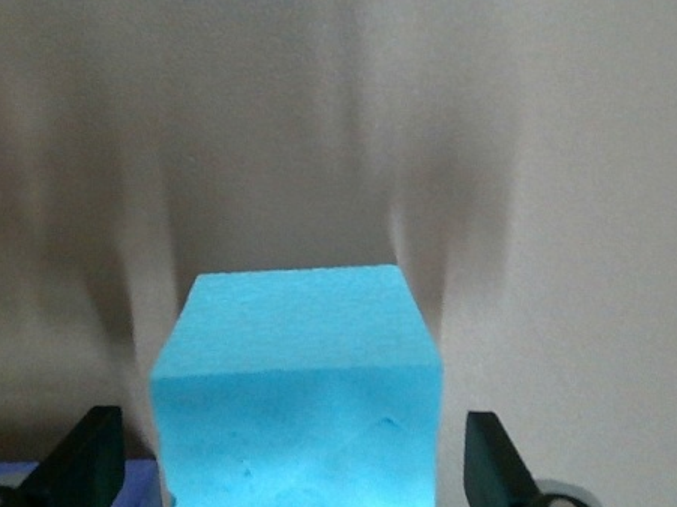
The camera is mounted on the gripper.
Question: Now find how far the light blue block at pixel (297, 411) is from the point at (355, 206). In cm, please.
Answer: 6.8

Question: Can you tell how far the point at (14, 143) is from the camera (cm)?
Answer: 15.3

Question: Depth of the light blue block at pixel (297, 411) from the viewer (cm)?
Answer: 11.5

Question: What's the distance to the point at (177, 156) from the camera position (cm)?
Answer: 15.7

